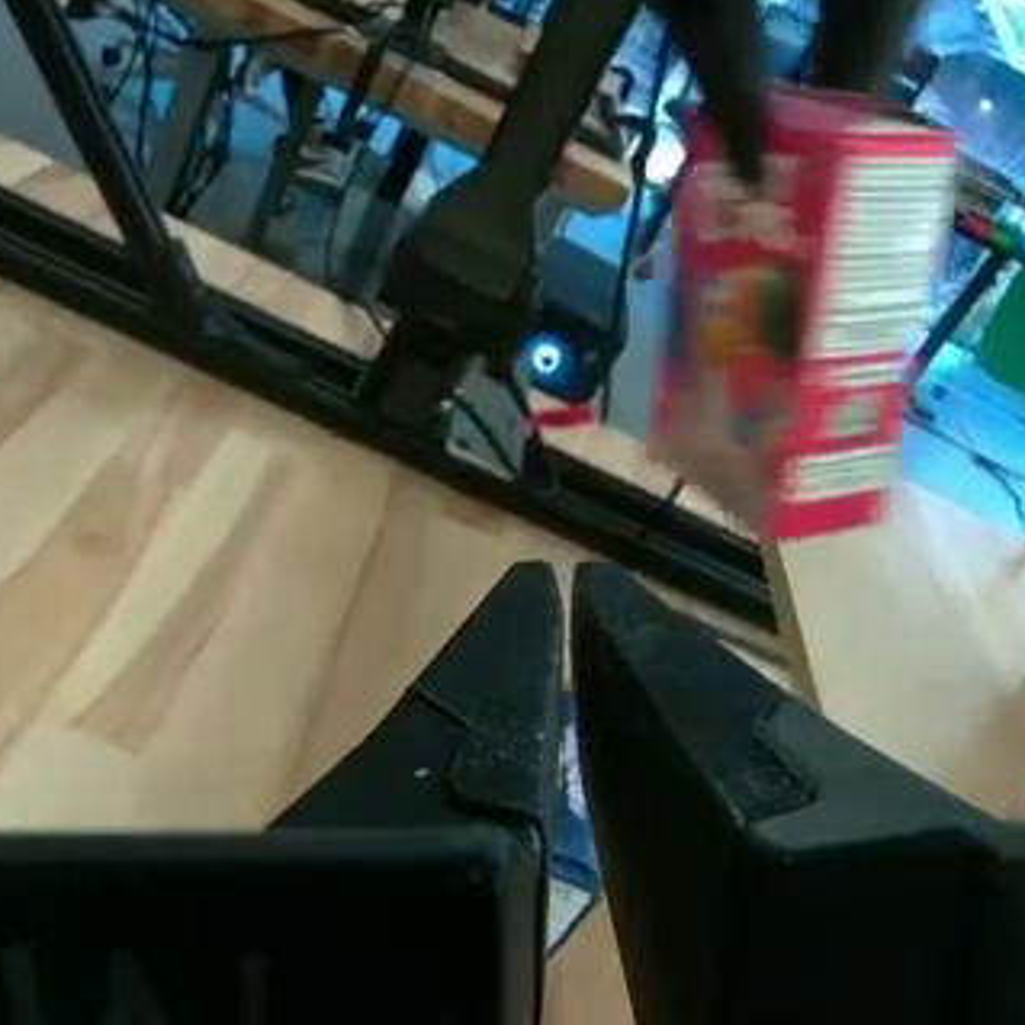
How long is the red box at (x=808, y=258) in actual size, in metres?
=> Approx. 0.128 metres
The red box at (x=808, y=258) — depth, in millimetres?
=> Approx. 287 millimetres
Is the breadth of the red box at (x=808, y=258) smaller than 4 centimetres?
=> No
